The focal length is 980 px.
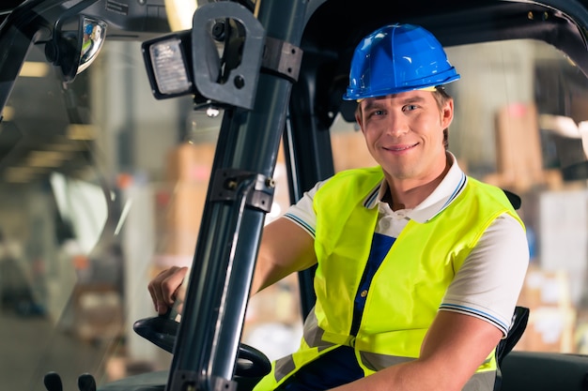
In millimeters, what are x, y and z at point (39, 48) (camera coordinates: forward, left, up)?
(2637, 684, 397)

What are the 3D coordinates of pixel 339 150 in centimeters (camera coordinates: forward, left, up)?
(345, -16, 16)

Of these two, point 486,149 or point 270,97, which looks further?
point 486,149

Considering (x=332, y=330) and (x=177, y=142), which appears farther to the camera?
(x=177, y=142)

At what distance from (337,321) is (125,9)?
1.00 metres

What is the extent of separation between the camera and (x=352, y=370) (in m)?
2.55

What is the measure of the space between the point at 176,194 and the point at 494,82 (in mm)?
3341

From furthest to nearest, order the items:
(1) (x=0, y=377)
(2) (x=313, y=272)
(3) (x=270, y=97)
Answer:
1. (1) (x=0, y=377)
2. (2) (x=313, y=272)
3. (3) (x=270, y=97)

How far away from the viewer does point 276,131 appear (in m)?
1.84

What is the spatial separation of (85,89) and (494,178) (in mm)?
3697

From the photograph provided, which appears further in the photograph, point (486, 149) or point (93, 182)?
point (486, 149)

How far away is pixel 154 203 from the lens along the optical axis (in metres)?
8.70

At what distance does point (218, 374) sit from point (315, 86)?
166cm

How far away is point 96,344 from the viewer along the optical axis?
3871mm

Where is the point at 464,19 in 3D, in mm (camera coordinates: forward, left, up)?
(2998, -522, 541)

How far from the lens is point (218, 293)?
1741 millimetres

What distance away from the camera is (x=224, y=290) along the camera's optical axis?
5.72 feet

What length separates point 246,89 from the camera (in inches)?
70.4

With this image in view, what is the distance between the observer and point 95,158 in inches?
153

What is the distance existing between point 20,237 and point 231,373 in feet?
26.8

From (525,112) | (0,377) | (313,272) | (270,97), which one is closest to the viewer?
(270,97)

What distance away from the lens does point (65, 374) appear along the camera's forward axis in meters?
2.68

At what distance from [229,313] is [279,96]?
0.42m
